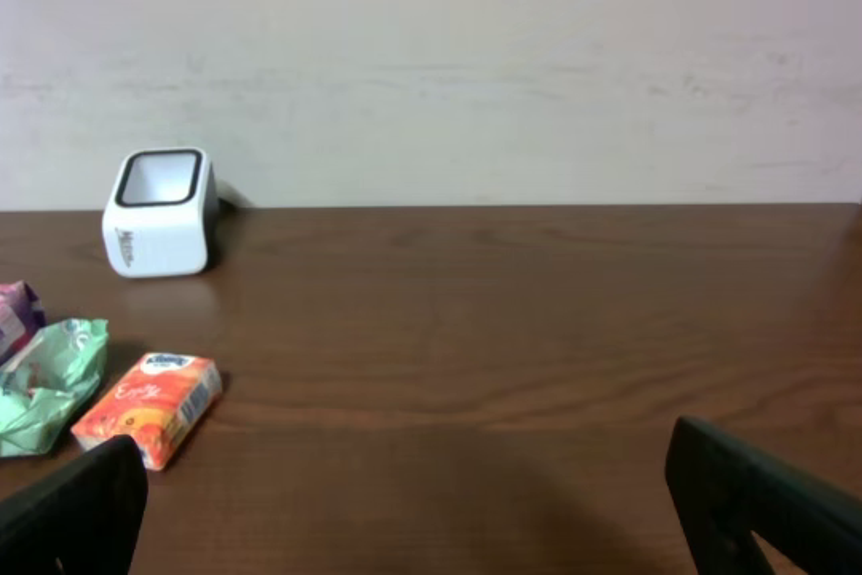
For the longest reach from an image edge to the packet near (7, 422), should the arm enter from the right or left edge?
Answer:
Right.
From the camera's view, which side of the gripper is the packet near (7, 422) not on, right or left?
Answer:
Right.
